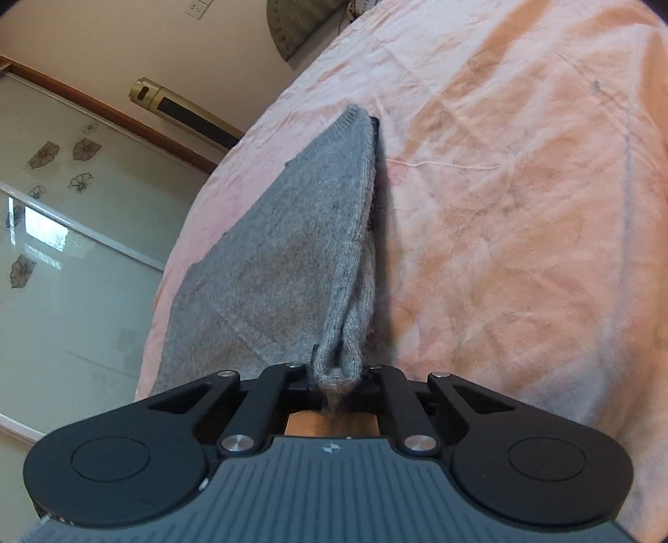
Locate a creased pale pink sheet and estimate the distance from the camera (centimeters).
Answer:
[522, 209], 11.4 centimeters

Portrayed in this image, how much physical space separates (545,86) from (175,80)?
5.352 feet

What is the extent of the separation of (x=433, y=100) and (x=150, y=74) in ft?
5.312

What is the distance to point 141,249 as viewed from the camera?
1.086m

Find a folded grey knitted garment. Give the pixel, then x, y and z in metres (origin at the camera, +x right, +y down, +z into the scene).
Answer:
(292,250), at (-0.026, -0.020, 0.210)

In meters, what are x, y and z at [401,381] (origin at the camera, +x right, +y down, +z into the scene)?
(0.021, 0.030, 0.086)

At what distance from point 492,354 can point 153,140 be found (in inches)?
72.07

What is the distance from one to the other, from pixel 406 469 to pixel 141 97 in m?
1.556

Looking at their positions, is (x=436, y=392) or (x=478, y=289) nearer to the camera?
(x=436, y=392)

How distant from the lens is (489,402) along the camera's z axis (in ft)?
0.230

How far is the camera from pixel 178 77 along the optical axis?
45.43 inches

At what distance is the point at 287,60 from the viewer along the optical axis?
116.8 centimetres

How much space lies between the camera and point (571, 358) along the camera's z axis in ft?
0.261

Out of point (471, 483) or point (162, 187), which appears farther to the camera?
point (162, 187)

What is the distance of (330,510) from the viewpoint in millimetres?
40

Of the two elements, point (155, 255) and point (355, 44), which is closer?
point (355, 44)

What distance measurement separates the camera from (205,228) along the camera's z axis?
60.4 centimetres

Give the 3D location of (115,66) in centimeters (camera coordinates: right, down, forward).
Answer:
(-110.4, -109.9, 102.0)

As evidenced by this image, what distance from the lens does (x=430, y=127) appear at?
7.17 inches
